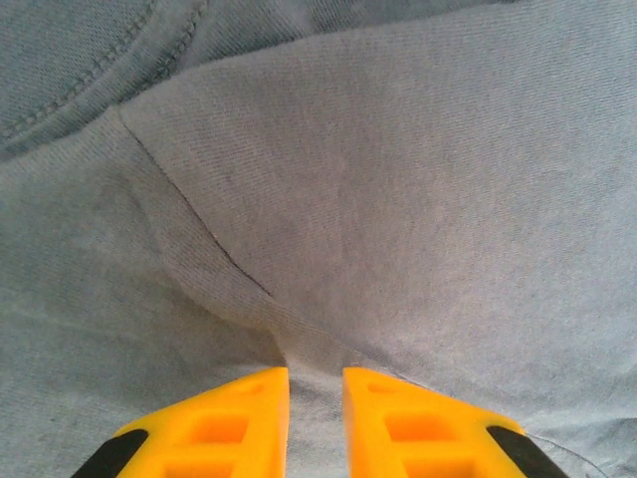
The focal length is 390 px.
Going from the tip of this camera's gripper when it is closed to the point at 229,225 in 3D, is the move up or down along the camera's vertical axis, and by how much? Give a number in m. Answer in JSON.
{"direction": "up", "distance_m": 0.038}

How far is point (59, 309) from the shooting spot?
0.274 ft

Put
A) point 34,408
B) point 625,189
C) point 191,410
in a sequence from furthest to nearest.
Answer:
1. point 625,189
2. point 34,408
3. point 191,410

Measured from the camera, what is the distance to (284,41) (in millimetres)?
75

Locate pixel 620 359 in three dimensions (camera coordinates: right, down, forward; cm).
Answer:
(11.4, 4.4, 14.4)

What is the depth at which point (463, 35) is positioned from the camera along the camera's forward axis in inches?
3.28

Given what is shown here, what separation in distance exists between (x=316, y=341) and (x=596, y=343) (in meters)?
0.105

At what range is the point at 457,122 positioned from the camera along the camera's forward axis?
0.297 ft

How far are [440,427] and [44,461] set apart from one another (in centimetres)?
9.7

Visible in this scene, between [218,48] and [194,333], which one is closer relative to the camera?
[218,48]

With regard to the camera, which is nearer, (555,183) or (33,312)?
(33,312)

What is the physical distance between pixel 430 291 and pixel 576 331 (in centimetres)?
6.3

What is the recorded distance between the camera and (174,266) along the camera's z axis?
0.284 ft

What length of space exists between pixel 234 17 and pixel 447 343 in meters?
0.101

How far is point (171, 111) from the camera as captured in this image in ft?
0.245

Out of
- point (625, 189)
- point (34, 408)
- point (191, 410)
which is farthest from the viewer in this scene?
point (625, 189)

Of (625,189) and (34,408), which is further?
(625,189)

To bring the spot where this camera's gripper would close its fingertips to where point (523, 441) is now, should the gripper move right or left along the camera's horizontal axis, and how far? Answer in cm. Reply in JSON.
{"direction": "right", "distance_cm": 3.1}

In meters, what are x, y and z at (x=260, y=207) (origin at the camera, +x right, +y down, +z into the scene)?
(-0.012, -0.007, 0.086)

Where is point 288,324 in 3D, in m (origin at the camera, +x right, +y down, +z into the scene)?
(-0.006, 0.021, 0.097)

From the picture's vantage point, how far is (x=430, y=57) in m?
0.083

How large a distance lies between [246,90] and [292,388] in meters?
0.076

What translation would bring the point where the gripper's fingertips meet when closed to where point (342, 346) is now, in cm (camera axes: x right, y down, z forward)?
(0.7, -0.7, 1.3)

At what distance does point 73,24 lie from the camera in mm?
66

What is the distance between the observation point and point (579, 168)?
0.105 metres

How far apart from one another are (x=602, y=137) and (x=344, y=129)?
7.3cm

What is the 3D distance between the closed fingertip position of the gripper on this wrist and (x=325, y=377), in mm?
14
